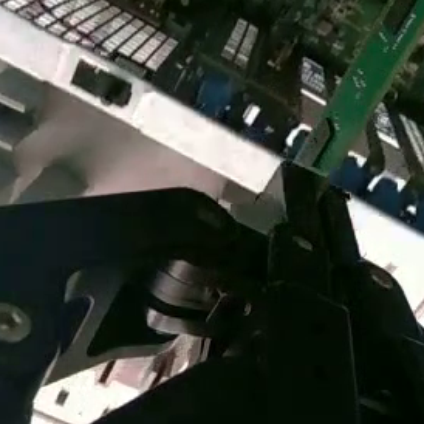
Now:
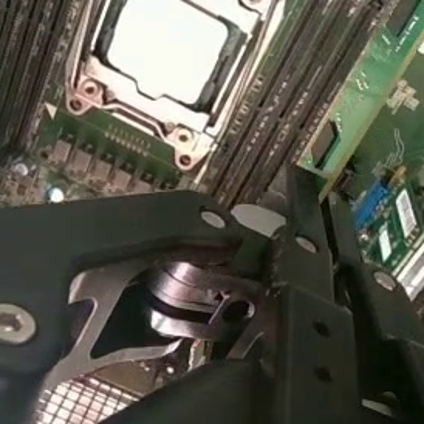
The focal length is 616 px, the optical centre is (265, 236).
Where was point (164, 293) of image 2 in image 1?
moved
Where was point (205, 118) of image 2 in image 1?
out of view
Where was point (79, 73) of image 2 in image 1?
out of view
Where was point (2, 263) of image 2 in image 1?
on the gripper
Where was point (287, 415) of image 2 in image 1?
on the gripper
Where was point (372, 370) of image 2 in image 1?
on the gripper
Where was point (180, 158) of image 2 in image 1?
out of view
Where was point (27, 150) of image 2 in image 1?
out of view
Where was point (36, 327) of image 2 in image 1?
on the gripper
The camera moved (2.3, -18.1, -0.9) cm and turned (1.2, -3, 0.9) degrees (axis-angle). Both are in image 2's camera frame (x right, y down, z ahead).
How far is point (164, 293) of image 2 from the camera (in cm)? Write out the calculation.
Match in image 1: it moved, so can't triangulate
Estimated depth ~ 11.4 cm
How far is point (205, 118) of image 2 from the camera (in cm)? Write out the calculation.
Match in image 1: out of view, so can't triangulate
Estimated depth ~ 27.3 cm
